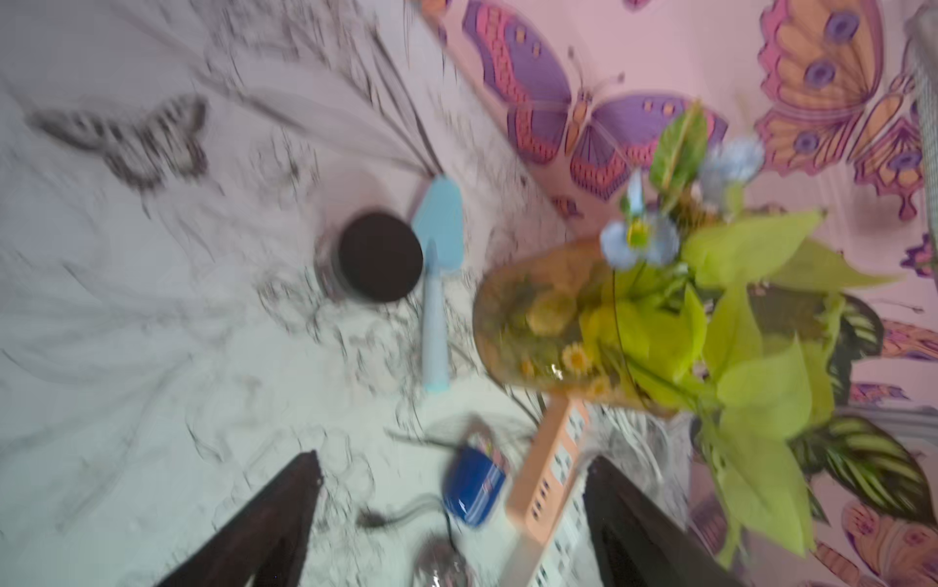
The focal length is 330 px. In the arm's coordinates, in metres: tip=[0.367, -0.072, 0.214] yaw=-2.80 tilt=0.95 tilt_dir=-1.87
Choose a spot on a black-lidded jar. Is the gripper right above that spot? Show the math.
Black-lidded jar: pixel (369, 261)
Spot straight below the gripper: (280, 414)
Error right in the image ≈ 0.033 m
Error up in the image ≈ 0.101 m
Image right, in the arm's axes = (cos(yaw), sin(yaw)) = (cos(-2.80), sin(-2.80)) = (-0.942, -0.335)
Image up, in the arm's axes = (-sin(yaw), cos(yaw)) = (0.335, -0.942)
Move = error right · image right + error up · image up = 0.033 · (-0.942, -0.335) + 0.101 · (0.335, -0.942) = (0.003, -0.106) m
New position = tip + move = (0.367, -0.072) + (0.003, -0.106) = (0.370, -0.178) m
Distance to move = √(0.003² + (-0.106)²) = 0.106 m
Lined up (within 0.02 m)? 0.106 ≥ 0.02, so no
